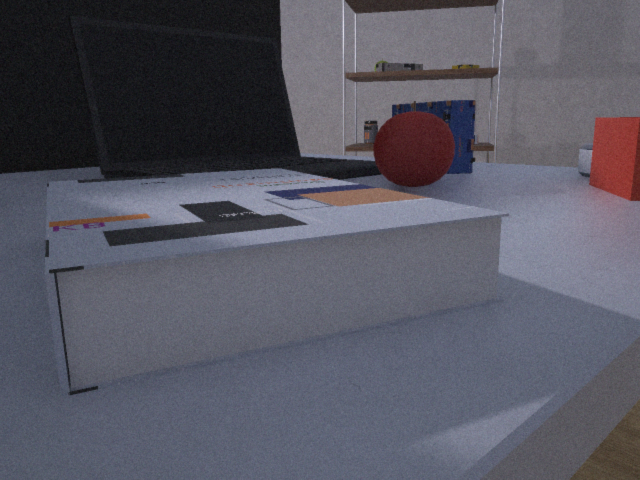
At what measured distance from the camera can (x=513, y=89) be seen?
3700mm

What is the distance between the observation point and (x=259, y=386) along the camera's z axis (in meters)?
0.139

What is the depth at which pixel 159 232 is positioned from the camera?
0.169 m

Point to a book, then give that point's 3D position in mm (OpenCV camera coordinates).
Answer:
(246,267), at (-21, 8, 153)

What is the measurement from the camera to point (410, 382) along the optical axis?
0.458 feet

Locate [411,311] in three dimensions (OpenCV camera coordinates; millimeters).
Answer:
(31, 25, 183)

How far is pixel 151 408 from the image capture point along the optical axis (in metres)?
0.129

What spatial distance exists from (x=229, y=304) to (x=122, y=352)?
0.101ft

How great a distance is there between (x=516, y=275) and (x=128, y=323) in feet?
0.537

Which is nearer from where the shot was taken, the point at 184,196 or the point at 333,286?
the point at 333,286

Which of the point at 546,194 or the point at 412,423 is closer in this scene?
the point at 412,423

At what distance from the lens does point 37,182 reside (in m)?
0.624

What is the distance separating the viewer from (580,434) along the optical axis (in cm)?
14.4

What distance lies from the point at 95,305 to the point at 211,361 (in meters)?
0.035

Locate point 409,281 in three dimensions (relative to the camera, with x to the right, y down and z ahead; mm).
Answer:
(30, 14, 180)

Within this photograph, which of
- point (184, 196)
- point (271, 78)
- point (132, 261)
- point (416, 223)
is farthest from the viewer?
point (271, 78)

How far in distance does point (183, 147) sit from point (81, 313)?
0.580m

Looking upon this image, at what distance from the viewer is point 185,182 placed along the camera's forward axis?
30.4cm
